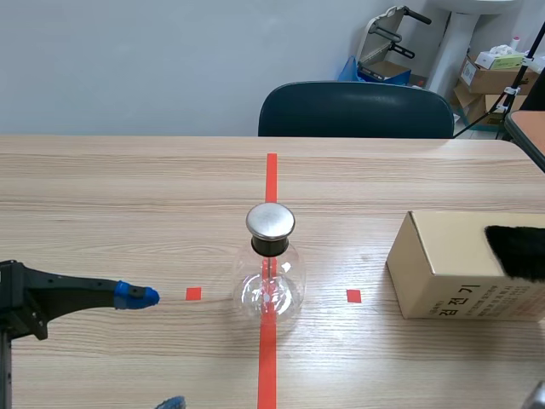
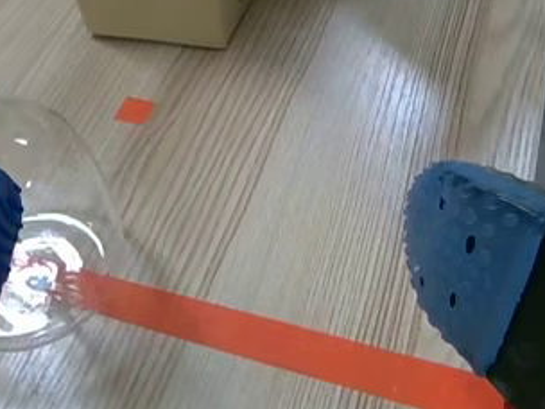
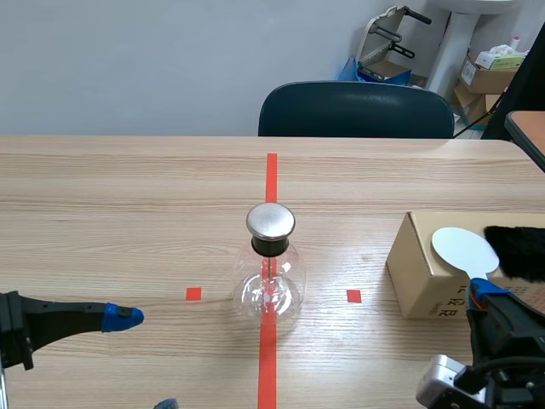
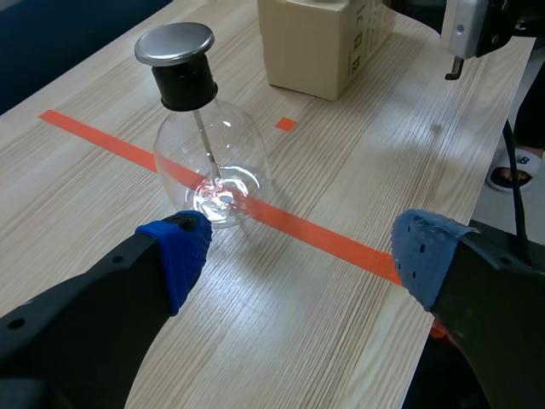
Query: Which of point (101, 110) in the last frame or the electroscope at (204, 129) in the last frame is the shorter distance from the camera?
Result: The electroscope at (204, 129) in the last frame
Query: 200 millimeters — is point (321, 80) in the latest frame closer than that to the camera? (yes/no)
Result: No
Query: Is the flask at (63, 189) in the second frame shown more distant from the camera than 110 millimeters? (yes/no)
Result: Yes
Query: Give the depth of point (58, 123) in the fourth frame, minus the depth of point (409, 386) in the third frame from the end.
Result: 158 millimeters
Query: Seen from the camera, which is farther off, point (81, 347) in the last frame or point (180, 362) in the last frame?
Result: Point (180, 362) in the last frame
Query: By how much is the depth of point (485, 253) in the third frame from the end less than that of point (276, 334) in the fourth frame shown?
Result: 131 millimeters
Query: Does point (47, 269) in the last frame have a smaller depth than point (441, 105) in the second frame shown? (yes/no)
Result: Yes
